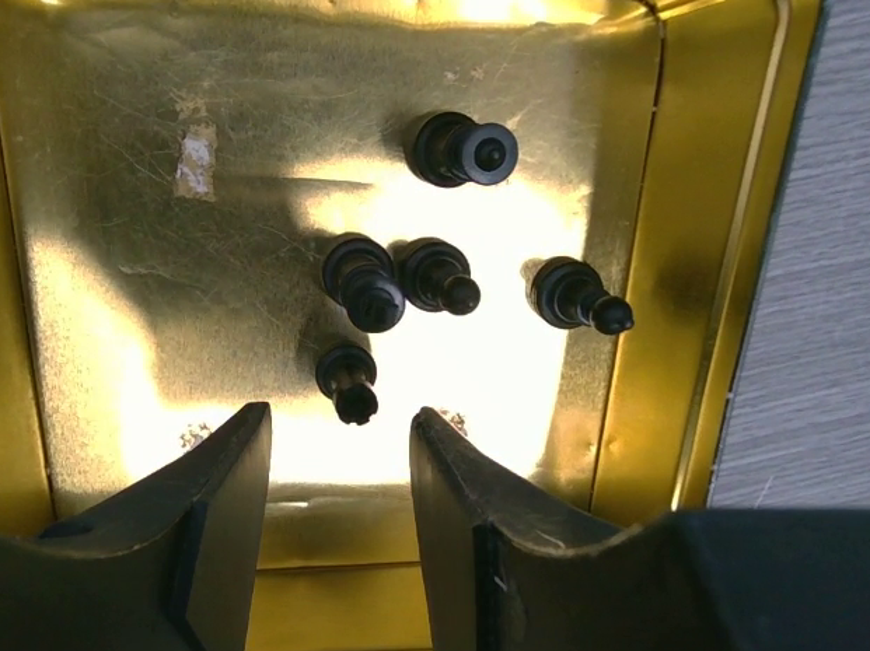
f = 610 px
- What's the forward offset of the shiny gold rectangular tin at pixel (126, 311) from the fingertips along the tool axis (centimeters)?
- Roughly 3.2 centimeters ahead of the tips.
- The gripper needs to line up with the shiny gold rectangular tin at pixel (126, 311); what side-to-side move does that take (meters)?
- Roughly 0.058 meters to the left.
